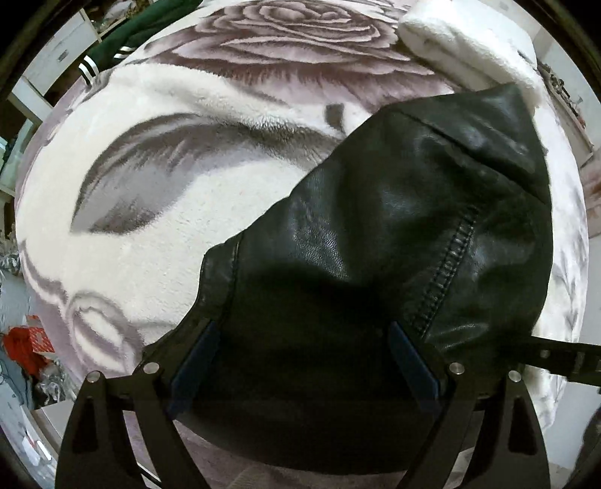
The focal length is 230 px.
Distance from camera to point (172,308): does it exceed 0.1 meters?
yep
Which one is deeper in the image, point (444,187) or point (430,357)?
point (444,187)
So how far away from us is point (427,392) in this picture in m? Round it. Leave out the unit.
0.07
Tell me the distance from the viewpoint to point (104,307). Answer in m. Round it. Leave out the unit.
0.17
